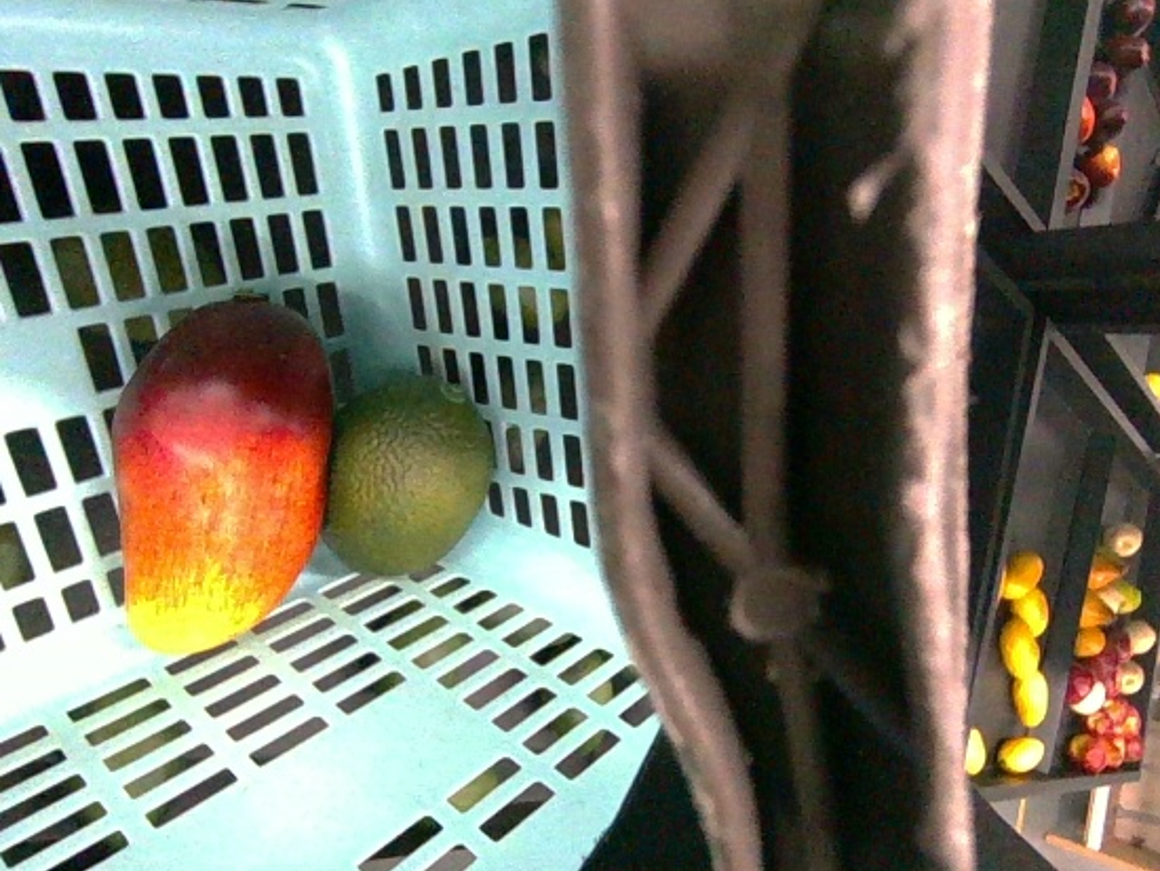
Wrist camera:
Q: Longest side of the mango — how long? Report lengths in cm. Number only.
A: 10.6
Q: How far from the camera would you say the avocado is? Report lengths in cm. Number only.
A: 28.2
